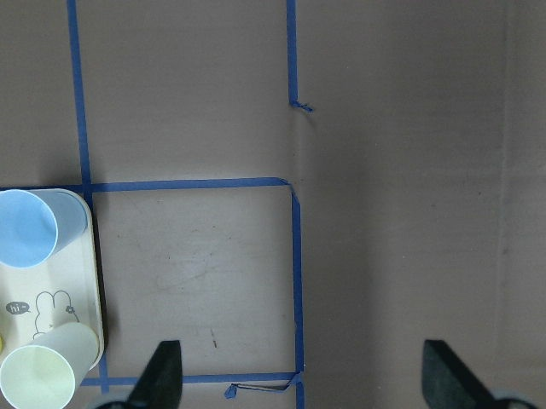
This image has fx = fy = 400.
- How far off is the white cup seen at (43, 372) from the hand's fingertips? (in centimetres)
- From the end effector fingertips to the white cup seen at (43, 372) it is 41.8 cm.
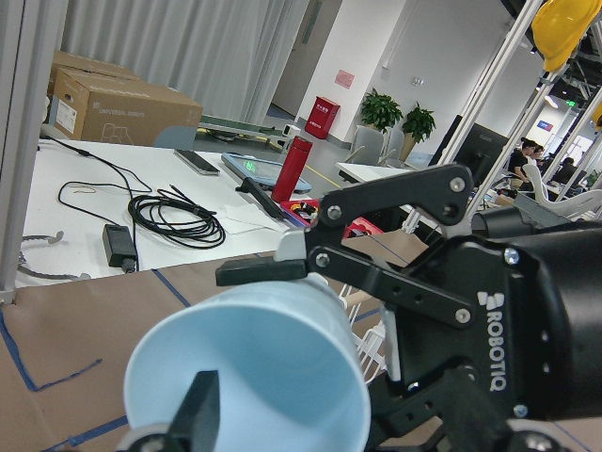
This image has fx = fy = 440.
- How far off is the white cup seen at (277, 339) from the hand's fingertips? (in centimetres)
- From the end effector fingertips to the white cup seen at (277, 339) it is 4.0 cm.
